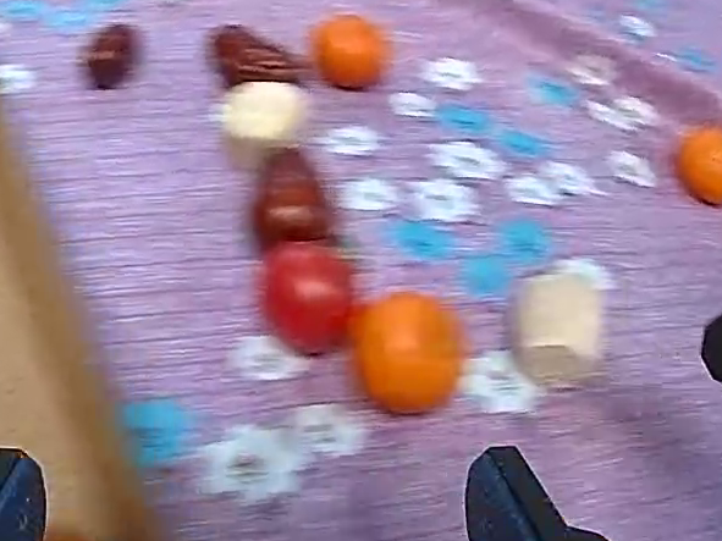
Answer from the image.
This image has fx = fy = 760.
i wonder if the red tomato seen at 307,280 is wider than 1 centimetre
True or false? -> true
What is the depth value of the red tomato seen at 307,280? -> 208 millimetres.
